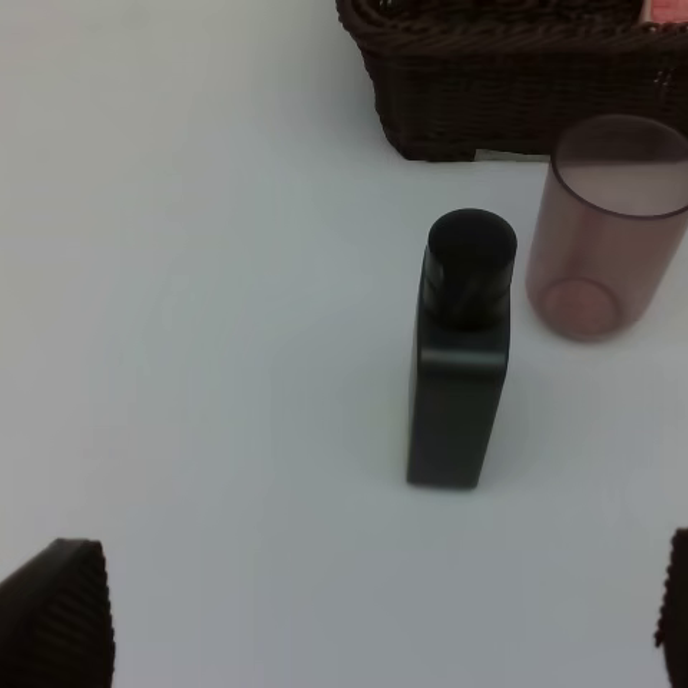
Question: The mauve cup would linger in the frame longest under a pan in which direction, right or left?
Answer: right

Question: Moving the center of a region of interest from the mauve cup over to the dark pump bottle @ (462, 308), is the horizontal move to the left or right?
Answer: left

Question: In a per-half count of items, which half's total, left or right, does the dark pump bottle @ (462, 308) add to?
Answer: right

